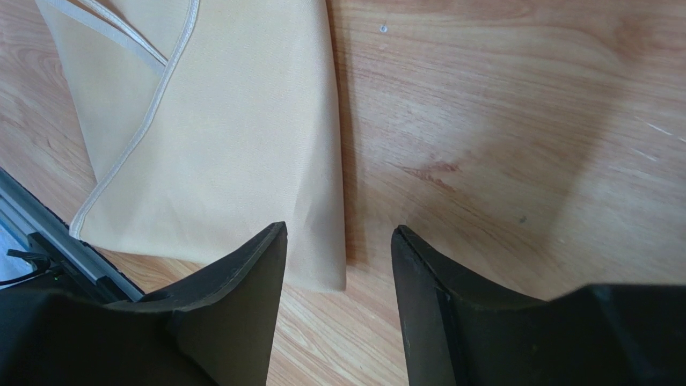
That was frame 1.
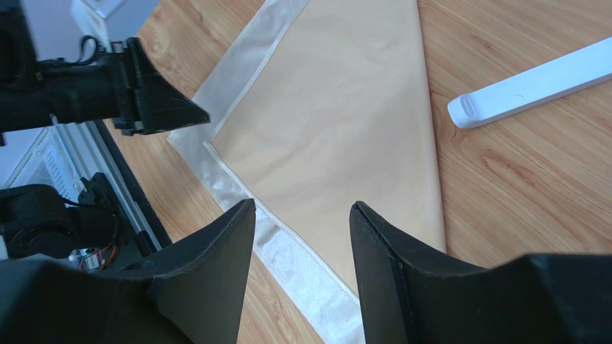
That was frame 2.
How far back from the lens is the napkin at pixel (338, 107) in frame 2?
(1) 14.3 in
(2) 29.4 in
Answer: 1
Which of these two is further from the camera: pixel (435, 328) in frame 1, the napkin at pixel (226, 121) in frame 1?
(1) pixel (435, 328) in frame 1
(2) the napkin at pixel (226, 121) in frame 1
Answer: 2
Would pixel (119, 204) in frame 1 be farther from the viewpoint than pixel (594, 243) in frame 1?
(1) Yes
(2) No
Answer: 1
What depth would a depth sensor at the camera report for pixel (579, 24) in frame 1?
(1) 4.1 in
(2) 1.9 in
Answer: 1
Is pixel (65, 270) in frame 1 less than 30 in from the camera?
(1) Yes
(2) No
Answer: 1
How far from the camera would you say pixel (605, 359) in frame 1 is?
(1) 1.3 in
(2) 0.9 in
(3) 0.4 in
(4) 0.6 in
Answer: 1
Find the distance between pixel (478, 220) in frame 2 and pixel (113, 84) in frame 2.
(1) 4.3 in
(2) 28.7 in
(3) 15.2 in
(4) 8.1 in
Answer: 3
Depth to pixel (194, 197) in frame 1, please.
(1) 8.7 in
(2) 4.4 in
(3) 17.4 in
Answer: 1
